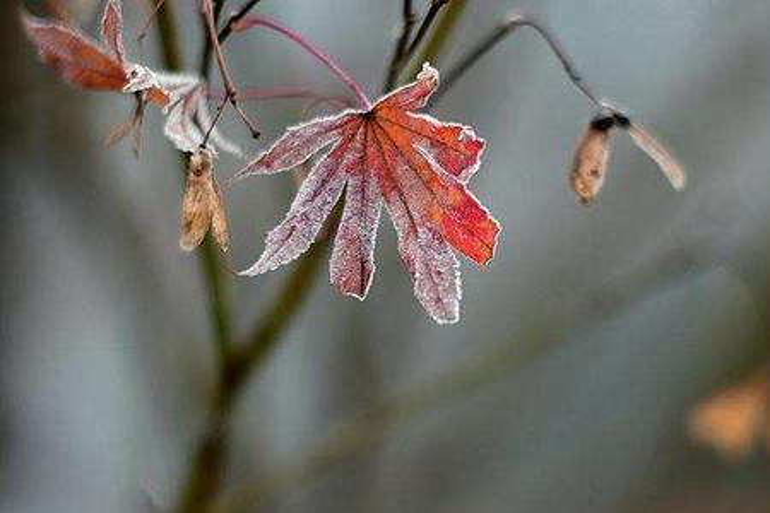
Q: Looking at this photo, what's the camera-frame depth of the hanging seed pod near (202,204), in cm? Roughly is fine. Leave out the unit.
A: 44
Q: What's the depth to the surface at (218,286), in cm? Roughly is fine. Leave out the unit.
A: 59
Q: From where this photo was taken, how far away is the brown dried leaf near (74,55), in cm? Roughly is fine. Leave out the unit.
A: 50
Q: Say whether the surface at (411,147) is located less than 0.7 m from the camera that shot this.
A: yes
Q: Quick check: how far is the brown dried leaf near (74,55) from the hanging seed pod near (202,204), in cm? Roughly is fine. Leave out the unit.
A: 7
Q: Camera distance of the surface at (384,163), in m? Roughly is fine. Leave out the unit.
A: 0.45
